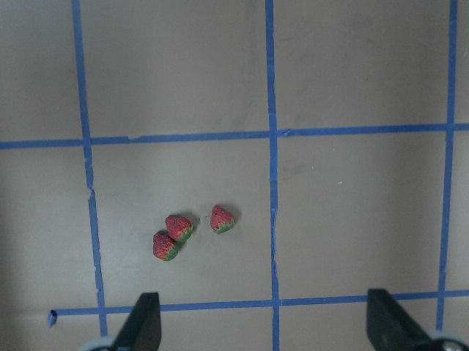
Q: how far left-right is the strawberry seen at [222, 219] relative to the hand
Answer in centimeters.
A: left by 3.2
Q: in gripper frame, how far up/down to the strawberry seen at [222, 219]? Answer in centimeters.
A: down by 2.6
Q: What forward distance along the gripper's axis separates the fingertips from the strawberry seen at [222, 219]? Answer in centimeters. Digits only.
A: 27.3
